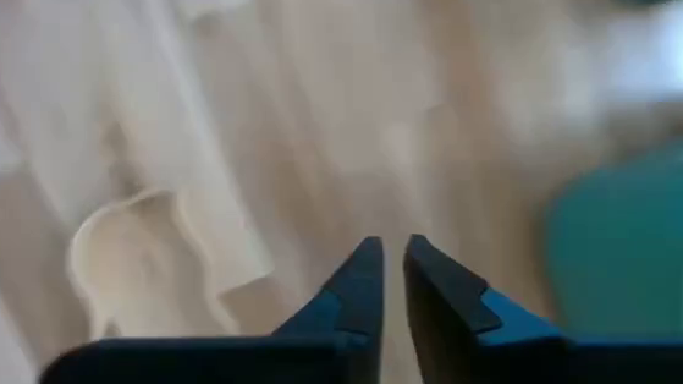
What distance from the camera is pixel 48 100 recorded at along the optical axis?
0.208m

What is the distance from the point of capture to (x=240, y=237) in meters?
0.226

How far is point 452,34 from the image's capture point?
229 millimetres

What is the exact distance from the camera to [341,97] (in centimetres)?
22.5

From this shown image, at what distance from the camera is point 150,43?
0.691ft

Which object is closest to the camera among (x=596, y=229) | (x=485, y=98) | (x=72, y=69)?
(x=596, y=229)

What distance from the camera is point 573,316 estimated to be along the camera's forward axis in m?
0.217

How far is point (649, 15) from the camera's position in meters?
0.242

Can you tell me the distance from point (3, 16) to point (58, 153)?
0.071 metres

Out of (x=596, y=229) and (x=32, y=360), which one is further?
(x=32, y=360)

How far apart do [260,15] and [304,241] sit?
0.418 ft

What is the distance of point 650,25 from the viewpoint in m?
0.243

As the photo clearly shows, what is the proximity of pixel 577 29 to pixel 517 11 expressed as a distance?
4.2 cm

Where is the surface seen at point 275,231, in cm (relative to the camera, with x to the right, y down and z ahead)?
(-3.7, 2.2, 22.8)

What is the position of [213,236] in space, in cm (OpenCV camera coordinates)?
(-7.1, 2.5, 22.4)

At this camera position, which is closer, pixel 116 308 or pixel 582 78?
pixel 116 308

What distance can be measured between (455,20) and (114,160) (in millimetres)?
206

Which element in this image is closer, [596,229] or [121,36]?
[596,229]

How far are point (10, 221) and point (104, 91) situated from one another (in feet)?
0.270

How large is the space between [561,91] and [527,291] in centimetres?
12.9

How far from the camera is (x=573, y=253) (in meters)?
0.202

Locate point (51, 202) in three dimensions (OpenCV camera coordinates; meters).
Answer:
(-0.150, 0.005, 0.212)

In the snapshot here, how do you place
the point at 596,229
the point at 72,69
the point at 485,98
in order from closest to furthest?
the point at 596,229 → the point at 72,69 → the point at 485,98
